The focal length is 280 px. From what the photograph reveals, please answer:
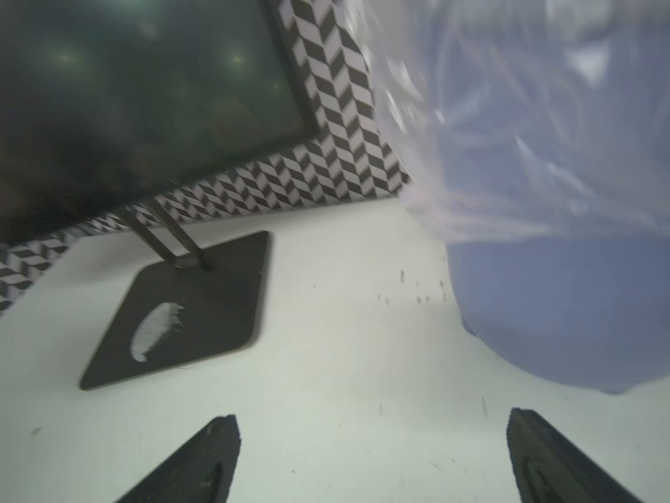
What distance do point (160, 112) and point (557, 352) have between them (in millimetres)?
281

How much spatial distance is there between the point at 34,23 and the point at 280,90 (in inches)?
5.33

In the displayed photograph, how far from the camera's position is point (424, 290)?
0.339m

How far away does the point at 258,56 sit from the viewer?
16.2 cm

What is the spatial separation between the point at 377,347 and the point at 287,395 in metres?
0.108

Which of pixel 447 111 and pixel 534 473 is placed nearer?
pixel 534 473

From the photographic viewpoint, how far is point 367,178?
0.491 metres

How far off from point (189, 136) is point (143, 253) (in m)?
0.488

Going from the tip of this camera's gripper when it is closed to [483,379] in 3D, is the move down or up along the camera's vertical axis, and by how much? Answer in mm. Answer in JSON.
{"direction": "down", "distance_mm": 59}

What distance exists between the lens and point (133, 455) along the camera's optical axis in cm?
31.2

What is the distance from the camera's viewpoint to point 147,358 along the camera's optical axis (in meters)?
0.386

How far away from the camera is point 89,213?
0.236 meters

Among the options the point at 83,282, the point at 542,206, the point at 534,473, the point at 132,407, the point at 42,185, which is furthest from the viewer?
the point at 83,282

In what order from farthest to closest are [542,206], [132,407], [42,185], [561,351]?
1. [132,407]
2. [42,185]
3. [561,351]
4. [542,206]

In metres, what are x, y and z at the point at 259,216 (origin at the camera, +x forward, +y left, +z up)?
(0.541, 0.139, 0.060)

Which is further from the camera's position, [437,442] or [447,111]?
[437,442]

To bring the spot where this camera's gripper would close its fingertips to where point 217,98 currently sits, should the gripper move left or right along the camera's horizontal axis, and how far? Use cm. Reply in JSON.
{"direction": "left", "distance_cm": 7.9}

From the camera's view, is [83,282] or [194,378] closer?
[194,378]

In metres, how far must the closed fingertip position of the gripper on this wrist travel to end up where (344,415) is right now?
0.205

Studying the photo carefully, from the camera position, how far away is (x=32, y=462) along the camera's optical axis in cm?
34.3

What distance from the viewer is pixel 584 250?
0.331 feet

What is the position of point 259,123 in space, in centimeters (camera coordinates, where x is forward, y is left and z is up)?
(18.0, 4.6, 7.4)

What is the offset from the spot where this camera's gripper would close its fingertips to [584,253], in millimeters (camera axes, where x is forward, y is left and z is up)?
(10, -85, 54)

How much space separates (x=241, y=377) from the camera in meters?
0.334

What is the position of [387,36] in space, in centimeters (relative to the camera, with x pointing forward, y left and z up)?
(9.9, -1.9, 6.9)

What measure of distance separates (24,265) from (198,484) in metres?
0.863

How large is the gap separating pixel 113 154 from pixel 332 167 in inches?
12.98
